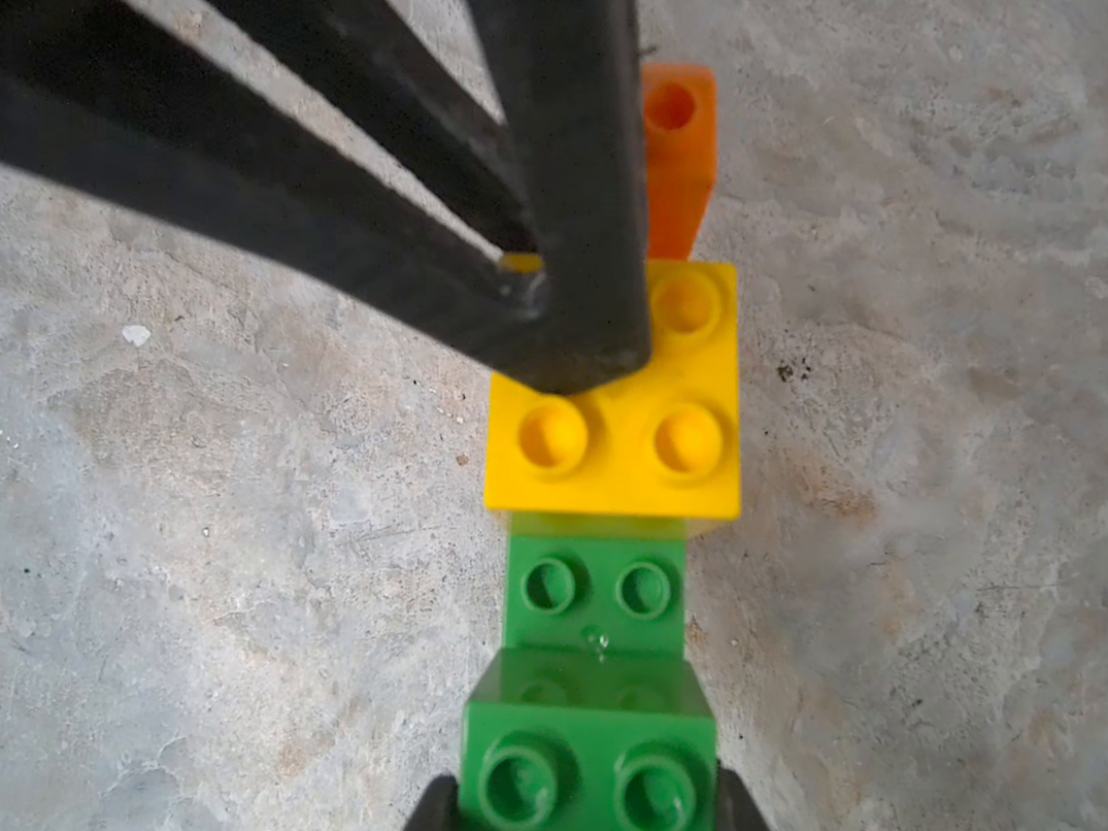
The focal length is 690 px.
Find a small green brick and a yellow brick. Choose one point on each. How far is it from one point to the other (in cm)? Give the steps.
Small green brick: at (590, 735), depth ≈ 8.7 cm
Yellow brick: at (631, 446), depth ≈ 9.7 cm
Difference across the image ≈ 3.3 cm
Depth difference = 9.7 − 8.7 = 1.0 cm
Straight-line distance = √(difference across the image² + depth difference²) = √(3.3² + 1.0²) = 3.4 cm
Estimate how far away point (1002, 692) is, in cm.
21.2
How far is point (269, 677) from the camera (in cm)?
21.4
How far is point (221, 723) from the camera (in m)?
0.211
